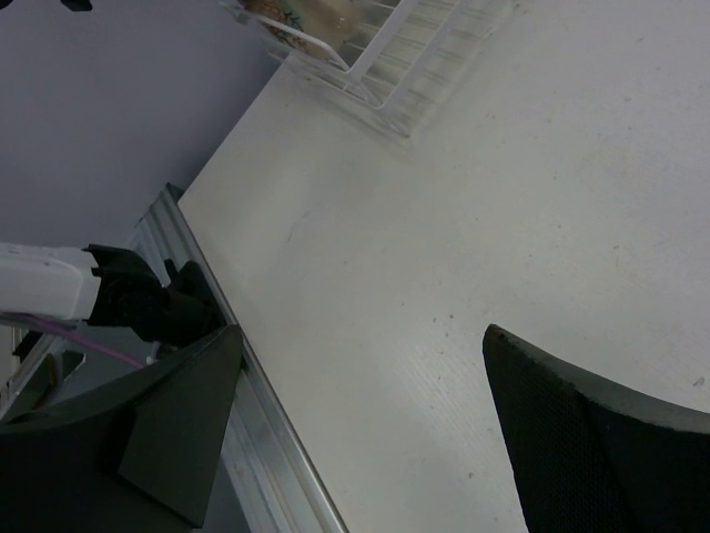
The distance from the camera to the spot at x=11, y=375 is 797 mm.
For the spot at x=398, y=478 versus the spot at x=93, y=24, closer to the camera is the spot at x=398, y=478.
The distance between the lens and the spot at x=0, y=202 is 602 mm.
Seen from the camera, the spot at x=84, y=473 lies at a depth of 66 mm.
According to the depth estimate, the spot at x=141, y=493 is 83 mm from the camera.
